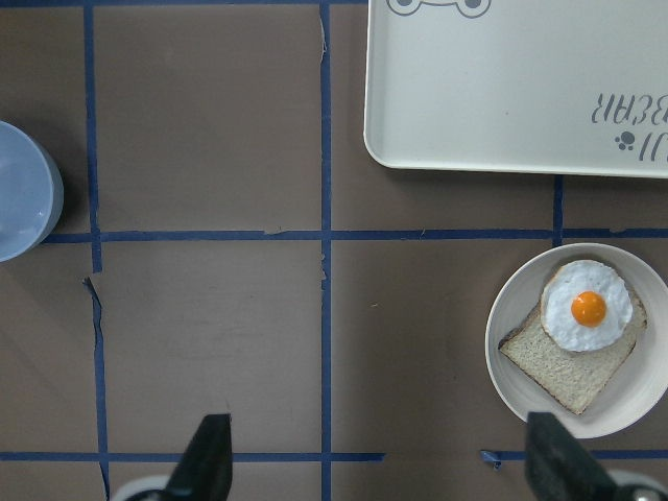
Along the camera's viewing axis, the spot at (288,39) is 0.493 m out.
The plate at (517,391) is at a depth of 0.502 m.
As the crow flies, the plate at (517,391) to the spot at (288,39) is 0.432 m.
The spot at (128,374) is at a depth of 0.516 m.
The camera sees the spot at (359,23) at a depth of 0.491 m.
